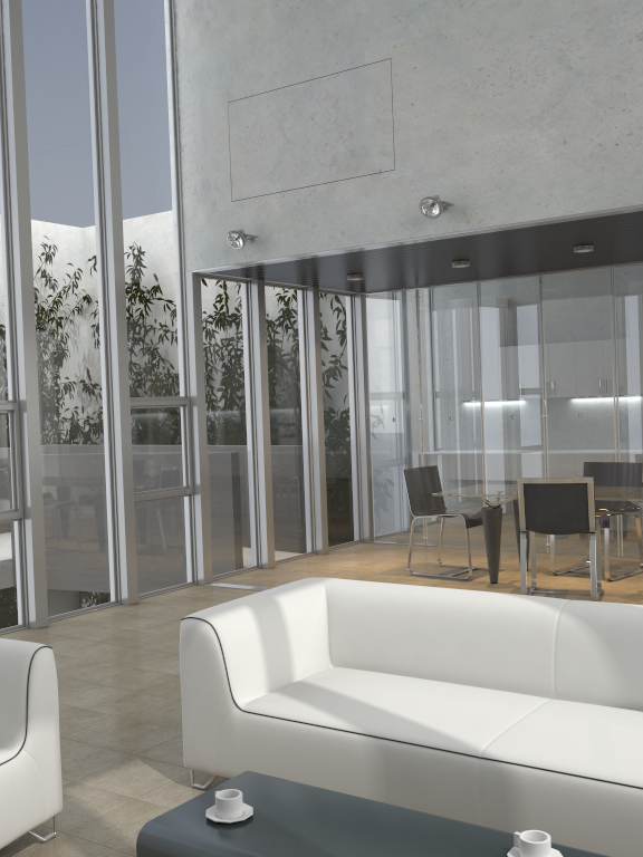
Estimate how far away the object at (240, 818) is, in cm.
274.0
